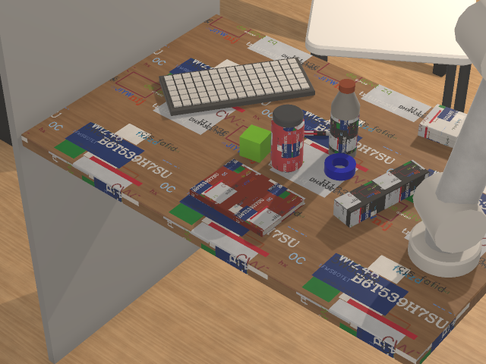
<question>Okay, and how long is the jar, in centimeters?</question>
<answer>13 centimetres</answer>
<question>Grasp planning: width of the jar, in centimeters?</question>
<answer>6 centimetres</answer>
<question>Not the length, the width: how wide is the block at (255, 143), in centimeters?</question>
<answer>7 centimetres</answer>
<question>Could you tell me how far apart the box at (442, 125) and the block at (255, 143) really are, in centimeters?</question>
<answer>37 centimetres</answer>
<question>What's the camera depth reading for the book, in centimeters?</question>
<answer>200 centimetres</answer>
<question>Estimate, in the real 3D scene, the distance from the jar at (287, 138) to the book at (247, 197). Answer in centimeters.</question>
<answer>13 centimetres</answer>
